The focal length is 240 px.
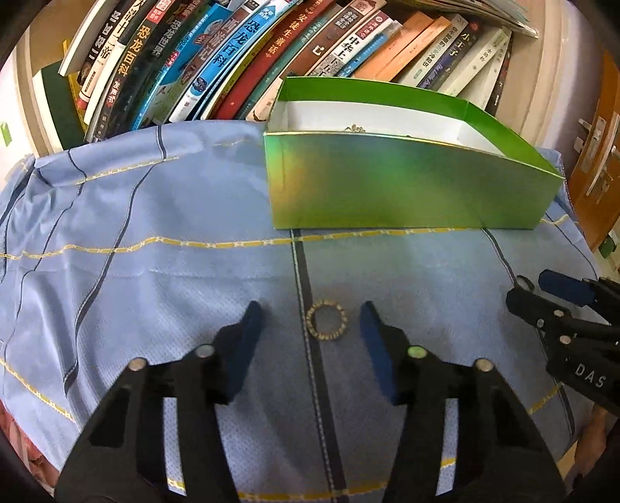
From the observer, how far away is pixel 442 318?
0.405ft

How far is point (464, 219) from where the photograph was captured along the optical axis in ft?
0.535

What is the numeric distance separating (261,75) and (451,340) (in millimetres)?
331

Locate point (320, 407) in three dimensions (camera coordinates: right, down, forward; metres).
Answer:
(0.005, 0.077, 0.095)

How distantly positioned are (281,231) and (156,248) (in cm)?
9.8

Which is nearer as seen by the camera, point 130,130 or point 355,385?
point 355,385

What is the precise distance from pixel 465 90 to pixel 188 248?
1.380 feet

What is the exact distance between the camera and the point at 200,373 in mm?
63

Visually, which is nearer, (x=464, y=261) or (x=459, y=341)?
(x=459, y=341)

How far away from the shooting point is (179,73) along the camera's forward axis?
21.8cm

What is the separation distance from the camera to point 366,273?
145 millimetres

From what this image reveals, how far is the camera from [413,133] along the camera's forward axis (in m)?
0.296

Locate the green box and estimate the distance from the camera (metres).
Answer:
(387, 181), 0.137 metres

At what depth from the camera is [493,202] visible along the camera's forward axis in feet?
0.485

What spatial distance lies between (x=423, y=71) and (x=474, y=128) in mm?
111

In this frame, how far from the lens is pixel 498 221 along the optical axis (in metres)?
0.165

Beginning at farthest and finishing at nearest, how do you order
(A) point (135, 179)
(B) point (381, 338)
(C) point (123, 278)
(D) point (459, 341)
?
1. (A) point (135, 179)
2. (C) point (123, 278)
3. (D) point (459, 341)
4. (B) point (381, 338)

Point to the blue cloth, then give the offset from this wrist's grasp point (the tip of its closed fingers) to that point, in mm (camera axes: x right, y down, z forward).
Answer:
(154, 271), offset (-108, -17, 10)

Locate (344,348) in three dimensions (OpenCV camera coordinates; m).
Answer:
(0.018, 0.053, 0.115)

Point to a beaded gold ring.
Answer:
[326, 320]
